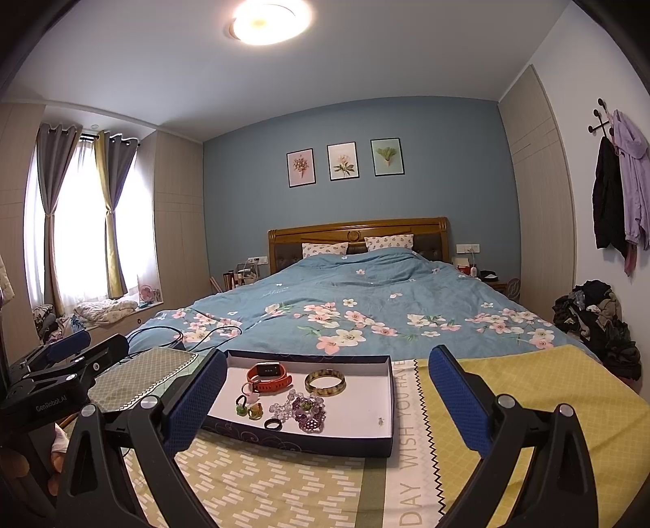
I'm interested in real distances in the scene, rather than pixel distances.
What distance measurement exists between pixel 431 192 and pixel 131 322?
3118mm

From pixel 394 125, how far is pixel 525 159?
1.386 m

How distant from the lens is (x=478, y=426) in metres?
0.062

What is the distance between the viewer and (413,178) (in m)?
2.199

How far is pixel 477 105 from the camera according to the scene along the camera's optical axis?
183.8cm

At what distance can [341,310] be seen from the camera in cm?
96.1

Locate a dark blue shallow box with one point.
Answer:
(390, 390)

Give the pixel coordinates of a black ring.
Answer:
(272, 424)

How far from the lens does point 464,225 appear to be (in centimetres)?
215.0

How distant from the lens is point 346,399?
32.2 cm

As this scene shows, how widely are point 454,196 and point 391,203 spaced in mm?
662

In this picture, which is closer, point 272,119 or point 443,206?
point 443,206

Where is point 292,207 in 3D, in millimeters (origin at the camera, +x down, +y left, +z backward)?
(-782, 357, -2550)

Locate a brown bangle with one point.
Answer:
(325, 381)

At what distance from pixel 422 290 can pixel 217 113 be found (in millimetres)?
2645

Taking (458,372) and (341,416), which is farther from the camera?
(341,416)

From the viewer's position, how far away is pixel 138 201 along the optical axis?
207.9 cm

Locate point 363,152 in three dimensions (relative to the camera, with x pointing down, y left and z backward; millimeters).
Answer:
(-1308, -378, -2270)

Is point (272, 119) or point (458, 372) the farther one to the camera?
point (272, 119)

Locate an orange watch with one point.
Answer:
(268, 377)

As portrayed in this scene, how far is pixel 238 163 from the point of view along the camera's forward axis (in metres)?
2.625
